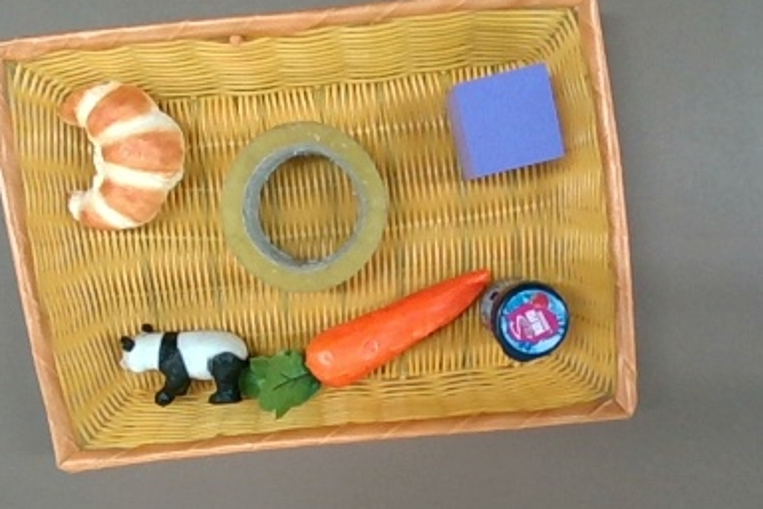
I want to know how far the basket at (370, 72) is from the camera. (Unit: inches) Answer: 21.3 inches
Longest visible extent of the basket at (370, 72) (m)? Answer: 0.398 metres
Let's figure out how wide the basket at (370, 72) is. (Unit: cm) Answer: 28.0 centimetres
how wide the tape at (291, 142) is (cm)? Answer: 11.0 centimetres
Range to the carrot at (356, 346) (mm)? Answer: 536 millimetres
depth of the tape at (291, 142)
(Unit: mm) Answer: 507 millimetres
